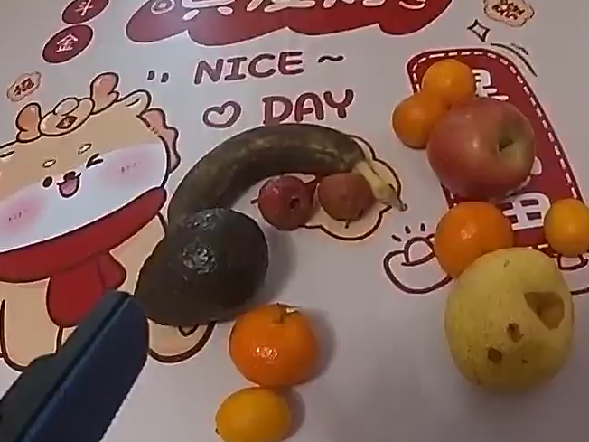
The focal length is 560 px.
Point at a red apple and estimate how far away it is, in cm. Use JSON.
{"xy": [482, 149], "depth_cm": 32.1}
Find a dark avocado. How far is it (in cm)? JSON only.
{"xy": [202, 269], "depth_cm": 27.1}
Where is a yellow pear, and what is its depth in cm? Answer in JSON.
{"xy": [509, 319], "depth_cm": 23.6}
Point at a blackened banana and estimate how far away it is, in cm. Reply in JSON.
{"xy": [270, 165], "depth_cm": 35.4}
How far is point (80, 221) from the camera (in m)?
0.342
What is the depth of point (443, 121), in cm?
33.8
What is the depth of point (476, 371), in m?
0.239
